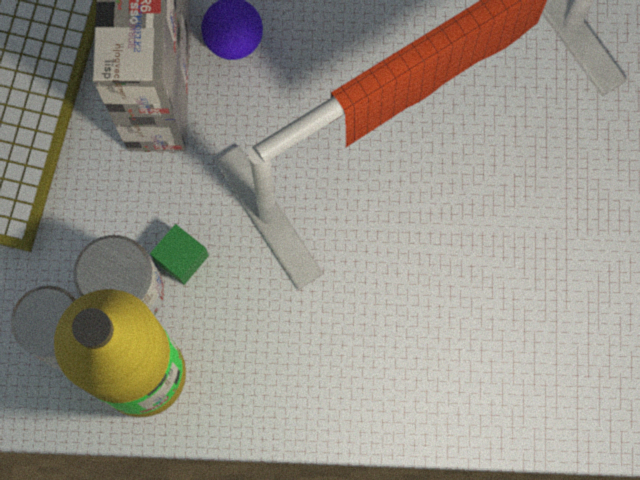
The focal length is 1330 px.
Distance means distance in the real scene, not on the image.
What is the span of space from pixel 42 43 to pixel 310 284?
37.7 cm

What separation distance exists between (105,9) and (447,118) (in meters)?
0.39

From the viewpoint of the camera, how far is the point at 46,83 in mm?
1379

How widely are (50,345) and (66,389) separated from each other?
0.411 feet

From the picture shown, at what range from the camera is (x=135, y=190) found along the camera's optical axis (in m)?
1.37

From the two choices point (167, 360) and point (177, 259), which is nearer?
point (167, 360)

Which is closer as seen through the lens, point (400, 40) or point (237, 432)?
point (237, 432)

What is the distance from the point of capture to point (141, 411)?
1263 millimetres

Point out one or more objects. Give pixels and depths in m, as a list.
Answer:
- ball (232, 29): 1.345 m
- block (179, 254): 1.318 m

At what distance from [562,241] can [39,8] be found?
1.951 ft

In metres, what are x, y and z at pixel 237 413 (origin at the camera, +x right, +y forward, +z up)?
(-0.082, 1.324, -0.172)

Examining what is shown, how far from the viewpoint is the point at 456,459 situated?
4.315 ft

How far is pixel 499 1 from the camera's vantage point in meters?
1.15

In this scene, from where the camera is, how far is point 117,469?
6.717 feet

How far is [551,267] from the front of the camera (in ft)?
4.45

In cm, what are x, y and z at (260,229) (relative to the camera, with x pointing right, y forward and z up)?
(-6.0, 135.3, 1.1)

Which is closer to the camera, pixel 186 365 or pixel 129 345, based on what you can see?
pixel 129 345

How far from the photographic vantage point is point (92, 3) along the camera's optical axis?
140.1 cm
